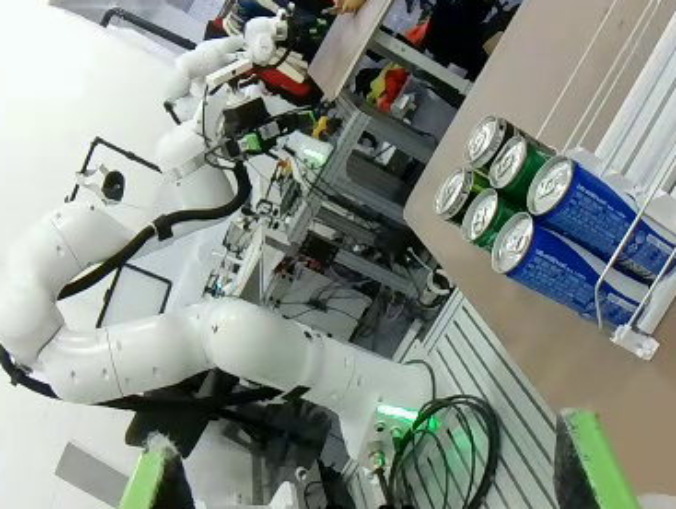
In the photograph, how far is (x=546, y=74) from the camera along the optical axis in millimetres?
892

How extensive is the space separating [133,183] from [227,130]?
2.22 metres

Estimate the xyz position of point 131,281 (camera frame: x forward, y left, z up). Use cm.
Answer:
(140.9, 44.9, -5.6)

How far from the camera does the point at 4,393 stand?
3551 millimetres

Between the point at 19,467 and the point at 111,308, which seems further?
the point at 19,467

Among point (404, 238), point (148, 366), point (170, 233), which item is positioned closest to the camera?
point (148, 366)

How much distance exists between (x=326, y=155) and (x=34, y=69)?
105.73 inches

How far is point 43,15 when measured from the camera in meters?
4.12

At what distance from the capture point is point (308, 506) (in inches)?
48.32

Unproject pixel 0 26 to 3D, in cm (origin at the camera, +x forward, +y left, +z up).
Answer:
(405.5, 236.5, 154.9)

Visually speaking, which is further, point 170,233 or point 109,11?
point 109,11

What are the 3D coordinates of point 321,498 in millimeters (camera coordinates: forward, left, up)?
(1196, 38, -454)

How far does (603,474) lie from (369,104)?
2958mm

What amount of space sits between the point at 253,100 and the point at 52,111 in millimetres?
3867

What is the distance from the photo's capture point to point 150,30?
4839mm

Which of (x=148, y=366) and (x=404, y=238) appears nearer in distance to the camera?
(x=148, y=366)

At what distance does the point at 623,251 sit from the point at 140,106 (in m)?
4.41

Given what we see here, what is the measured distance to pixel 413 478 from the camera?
102.8 cm

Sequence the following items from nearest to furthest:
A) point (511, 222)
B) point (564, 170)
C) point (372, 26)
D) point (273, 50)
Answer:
1. point (564, 170)
2. point (511, 222)
3. point (372, 26)
4. point (273, 50)

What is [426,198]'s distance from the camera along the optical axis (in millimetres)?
1114

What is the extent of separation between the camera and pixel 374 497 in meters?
1.05

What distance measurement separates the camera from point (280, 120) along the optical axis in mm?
1069

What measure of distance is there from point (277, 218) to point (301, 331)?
2057 millimetres
